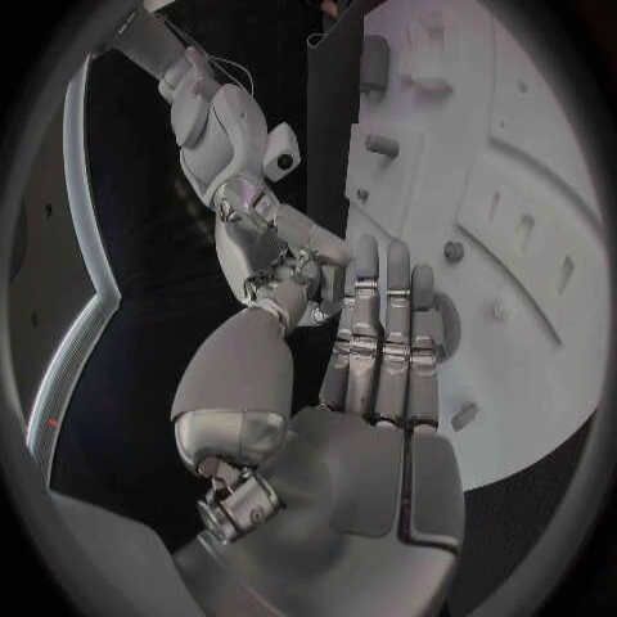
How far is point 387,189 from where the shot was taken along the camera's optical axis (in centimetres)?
17.8

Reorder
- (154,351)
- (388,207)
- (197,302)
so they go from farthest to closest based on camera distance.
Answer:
(197,302), (154,351), (388,207)

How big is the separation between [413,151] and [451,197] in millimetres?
55

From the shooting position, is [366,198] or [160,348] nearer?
[366,198]

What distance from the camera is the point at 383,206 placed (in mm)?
192

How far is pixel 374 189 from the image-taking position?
0.660ft

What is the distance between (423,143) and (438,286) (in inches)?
4.50

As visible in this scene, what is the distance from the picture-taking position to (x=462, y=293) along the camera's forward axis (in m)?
0.12

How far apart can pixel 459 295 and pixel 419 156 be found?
0.11m

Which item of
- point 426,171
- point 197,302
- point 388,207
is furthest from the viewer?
point 197,302

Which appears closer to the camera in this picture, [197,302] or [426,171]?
[426,171]

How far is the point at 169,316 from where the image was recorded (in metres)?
1.12

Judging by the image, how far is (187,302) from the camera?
1248 mm

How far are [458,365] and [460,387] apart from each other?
18 millimetres

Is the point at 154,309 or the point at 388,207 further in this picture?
the point at 154,309

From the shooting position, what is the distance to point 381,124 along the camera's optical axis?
157mm

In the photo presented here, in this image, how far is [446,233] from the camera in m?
0.12

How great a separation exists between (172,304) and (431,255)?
1.70 metres

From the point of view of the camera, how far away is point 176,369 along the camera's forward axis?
80.8 centimetres

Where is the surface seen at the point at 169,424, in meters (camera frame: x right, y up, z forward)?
(-0.666, -0.435, 0.590)

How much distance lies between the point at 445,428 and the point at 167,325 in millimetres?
1522

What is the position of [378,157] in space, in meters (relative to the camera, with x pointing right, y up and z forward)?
(0.083, 0.150, 0.176)

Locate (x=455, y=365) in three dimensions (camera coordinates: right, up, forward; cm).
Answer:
(14.2, -4.5, 13.4)
